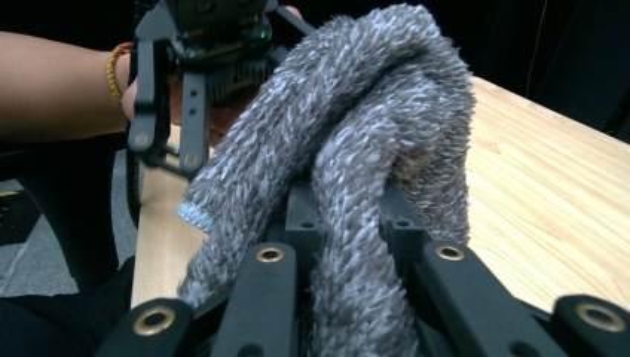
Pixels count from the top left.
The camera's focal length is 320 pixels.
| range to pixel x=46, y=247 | 40 inches. |
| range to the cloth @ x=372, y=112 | 3 inches. |
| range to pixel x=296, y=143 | 3 inches. |
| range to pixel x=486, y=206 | 13 inches. |
